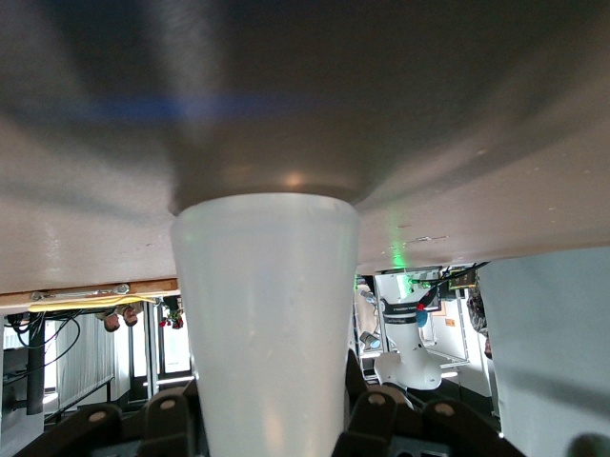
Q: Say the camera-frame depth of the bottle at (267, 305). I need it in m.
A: 0.106
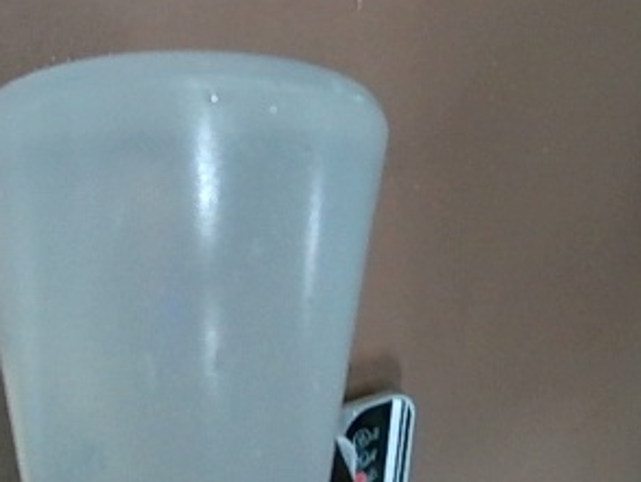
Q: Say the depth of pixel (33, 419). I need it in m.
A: 0.117
